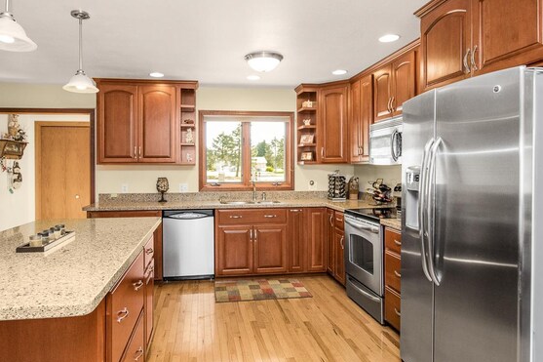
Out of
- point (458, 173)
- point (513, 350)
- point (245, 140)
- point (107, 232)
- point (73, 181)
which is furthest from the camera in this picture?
point (73, 181)

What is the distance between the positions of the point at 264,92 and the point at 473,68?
10.6 feet

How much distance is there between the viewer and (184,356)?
8.51ft

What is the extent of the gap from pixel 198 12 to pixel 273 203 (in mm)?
2432

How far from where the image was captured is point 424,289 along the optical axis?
217cm

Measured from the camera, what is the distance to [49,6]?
2556 millimetres

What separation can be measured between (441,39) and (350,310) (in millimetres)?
2285

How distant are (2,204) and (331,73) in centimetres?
458

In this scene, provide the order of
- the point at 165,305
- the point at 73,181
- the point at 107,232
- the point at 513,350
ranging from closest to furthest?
the point at 513,350, the point at 107,232, the point at 165,305, the point at 73,181

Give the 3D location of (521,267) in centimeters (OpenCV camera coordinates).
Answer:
(99, 35, 158)

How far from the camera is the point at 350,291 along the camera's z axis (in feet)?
12.4

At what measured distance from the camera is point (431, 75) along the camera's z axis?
2.54 m

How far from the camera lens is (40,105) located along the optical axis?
15.6 ft

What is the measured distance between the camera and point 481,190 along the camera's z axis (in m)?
1.76

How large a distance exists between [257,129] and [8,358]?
4185 millimetres

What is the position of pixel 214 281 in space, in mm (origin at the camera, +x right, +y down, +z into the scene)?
(-634, 1126, 4391)

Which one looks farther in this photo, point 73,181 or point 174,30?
point 73,181

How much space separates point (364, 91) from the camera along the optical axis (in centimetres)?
426

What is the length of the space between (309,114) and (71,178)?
3848 mm

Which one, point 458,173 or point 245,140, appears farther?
point 245,140

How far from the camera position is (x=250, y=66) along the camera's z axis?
3.89 meters

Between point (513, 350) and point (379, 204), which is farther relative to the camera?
point (379, 204)

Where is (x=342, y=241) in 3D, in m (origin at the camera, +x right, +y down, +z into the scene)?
(0.73, 0.62, 4.06)
